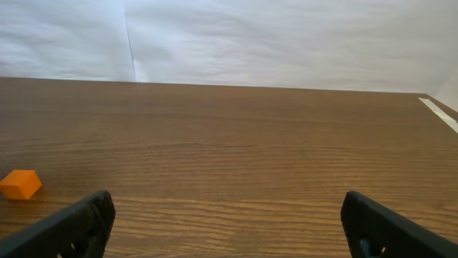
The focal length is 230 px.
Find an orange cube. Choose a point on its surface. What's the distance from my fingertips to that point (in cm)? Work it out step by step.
Where the fingertips would meet: pixel (230, 201), depth ≈ 9.8 cm
Orange cube: pixel (21, 183), depth ≈ 28.3 cm
Forward = object depth - fingertip depth = 28.3 - 9.8 = 18.5 cm
Right of the fingertips ≈ -25.4 cm
Down from the fingertips ≈ 3.4 cm
Straight-line distance = sqrt(forward^2 + right^2 + down^2) = sqrt(18.5^2 + (-25.4)^2 + 3.4^2) = 31.6 cm
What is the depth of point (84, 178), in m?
0.33
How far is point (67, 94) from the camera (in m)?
0.54
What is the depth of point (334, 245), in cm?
26.2
